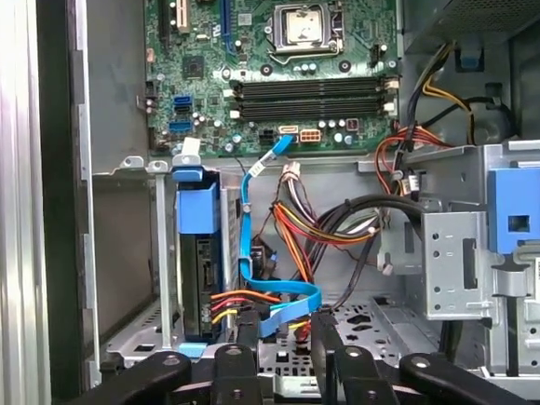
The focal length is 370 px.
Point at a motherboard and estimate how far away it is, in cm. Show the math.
Position in the image: (268, 48)
Edges: (146, 58), (397, 54)
Size in the image = sqrt((397 - 146)**2 + (58 - 54)**2) = 251 px
Real size ~ 24.6 cm
Depth = focal length * real size / size in the image = 370 * 24.6 / 251 = 36.3 cm
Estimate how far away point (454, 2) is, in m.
0.260
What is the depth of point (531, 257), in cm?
20.5
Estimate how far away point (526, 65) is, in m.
0.329
